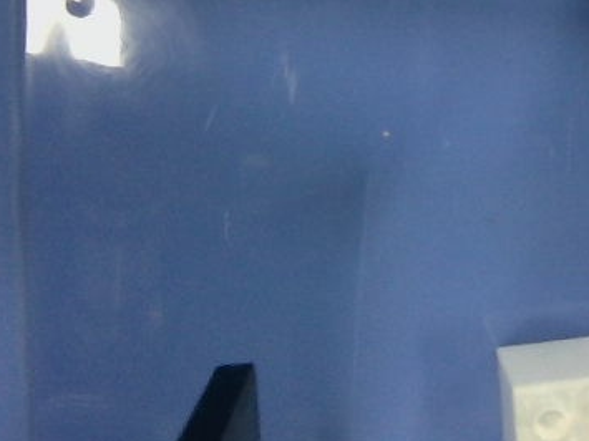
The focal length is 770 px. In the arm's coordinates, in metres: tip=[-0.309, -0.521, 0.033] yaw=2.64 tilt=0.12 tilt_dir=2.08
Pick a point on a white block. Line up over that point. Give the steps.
White block: pixel (569, 390)
Where the gripper would land: (444, 302)
Error right in the picture ≈ 0.027 m
Error up in the picture ≈ -0.015 m
Picture right, in the arm's axes = (cos(yaw), sin(yaw)) = (cos(2.64), sin(2.64)) = (-0.877, 0.481)
Picture up, in the arm's axes = (-sin(yaw), cos(yaw)) = (-0.481, -0.877)
Move = error right * picture right + error up * picture up = 0.027 * (-0.877, 0.481) + (-0.015) * (-0.481, -0.877) = (-0.016, 0.026) m
New position = tip + move = (-0.309, -0.521) + (-0.016, 0.026) = (-0.325, -0.495) m
Distance to move = sqrt((-0.016)^2 + 0.026^2) = 0.031 m
Already lined up (within 0.02 m)? 0.031 >= 0.02, so no
